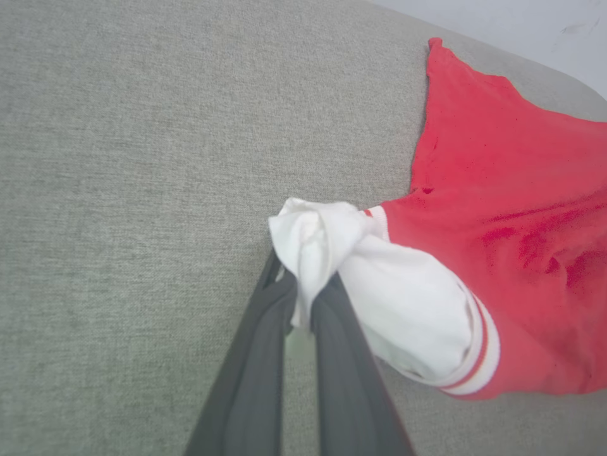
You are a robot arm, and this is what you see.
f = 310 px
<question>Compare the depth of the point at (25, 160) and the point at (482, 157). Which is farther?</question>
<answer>The point at (482, 157).</answer>
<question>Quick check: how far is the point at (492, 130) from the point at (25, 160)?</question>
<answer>About 34.0 cm.</answer>
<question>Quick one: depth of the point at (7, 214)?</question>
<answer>About 13.5 cm.</answer>
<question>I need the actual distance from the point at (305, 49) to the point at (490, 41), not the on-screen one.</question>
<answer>About 60.7 cm.</answer>
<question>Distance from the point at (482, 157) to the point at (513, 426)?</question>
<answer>About 19.6 cm.</answer>
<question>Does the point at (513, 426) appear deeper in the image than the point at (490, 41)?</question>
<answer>No.</answer>
